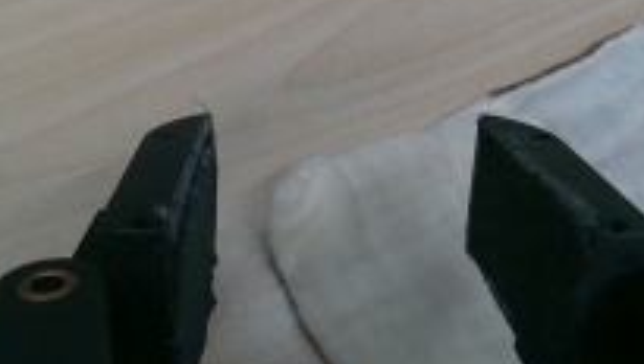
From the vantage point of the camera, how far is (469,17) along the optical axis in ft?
0.478

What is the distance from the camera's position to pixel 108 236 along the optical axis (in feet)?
0.237

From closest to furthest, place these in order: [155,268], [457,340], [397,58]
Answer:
[155,268]
[457,340]
[397,58]

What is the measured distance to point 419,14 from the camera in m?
0.146

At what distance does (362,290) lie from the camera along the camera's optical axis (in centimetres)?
11.7

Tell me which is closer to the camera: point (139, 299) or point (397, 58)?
point (139, 299)

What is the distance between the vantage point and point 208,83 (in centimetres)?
13.5

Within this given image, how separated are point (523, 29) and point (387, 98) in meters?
0.035

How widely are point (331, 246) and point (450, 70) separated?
0.046m

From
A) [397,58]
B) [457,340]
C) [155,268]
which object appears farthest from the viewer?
[397,58]

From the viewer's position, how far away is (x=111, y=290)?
7.3cm

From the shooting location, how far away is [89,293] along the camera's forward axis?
68 mm

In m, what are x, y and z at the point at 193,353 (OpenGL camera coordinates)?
(-0.016, -0.021, -0.085)

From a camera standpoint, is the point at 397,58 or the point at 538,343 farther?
the point at 397,58

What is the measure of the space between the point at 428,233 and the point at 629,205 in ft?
0.160

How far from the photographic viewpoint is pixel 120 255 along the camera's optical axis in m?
0.072

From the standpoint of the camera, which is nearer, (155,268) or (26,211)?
(155,268)

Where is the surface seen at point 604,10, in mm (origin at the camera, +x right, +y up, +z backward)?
(61, 37, -148)

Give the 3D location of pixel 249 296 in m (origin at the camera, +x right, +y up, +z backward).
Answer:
(-0.012, -0.019, -0.116)

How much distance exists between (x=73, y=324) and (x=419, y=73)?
9.3cm

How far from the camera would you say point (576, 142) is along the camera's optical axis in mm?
133

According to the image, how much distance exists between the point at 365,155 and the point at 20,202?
64mm

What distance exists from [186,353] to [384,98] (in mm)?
72
